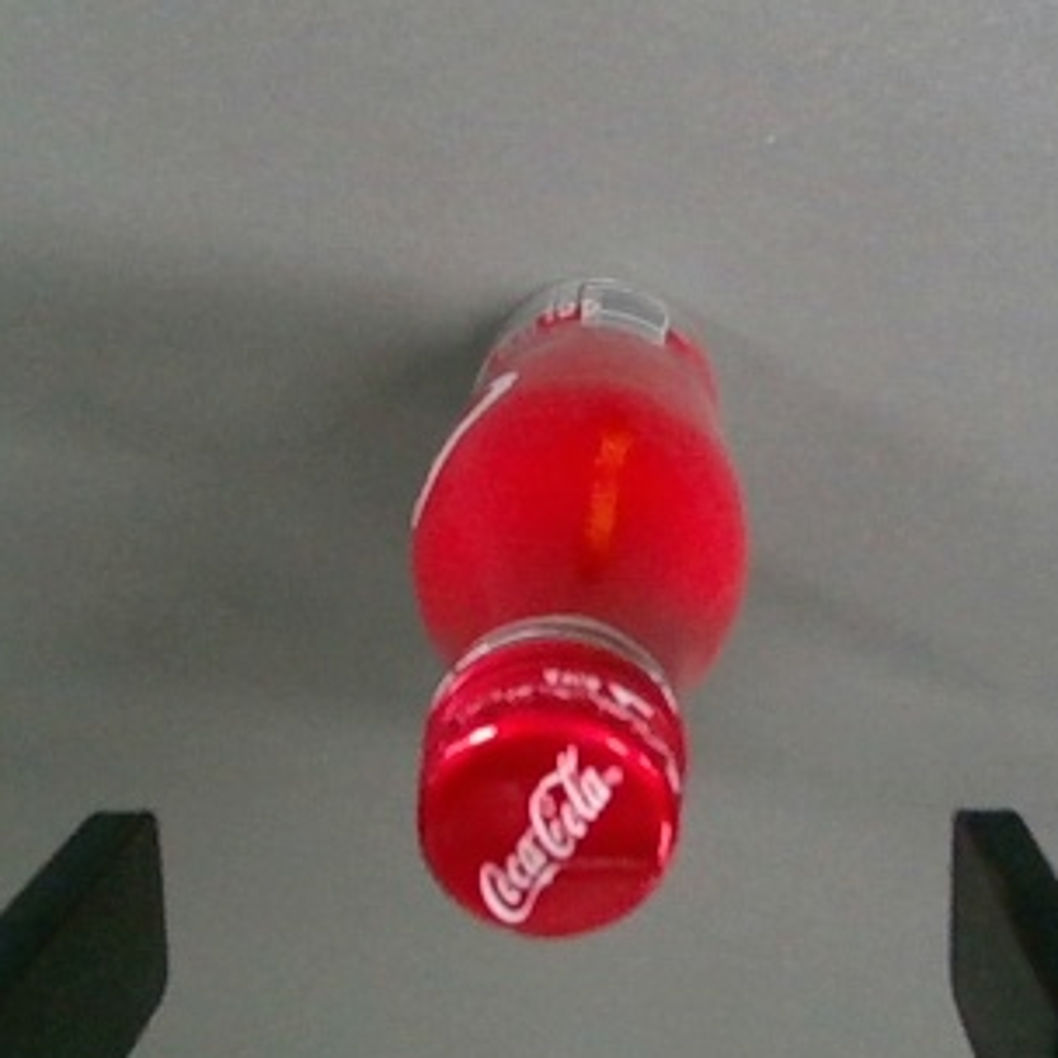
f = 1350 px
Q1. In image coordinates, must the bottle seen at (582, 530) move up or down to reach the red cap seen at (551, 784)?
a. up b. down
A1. b. down

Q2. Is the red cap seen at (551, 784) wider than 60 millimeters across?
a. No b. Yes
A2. a. No

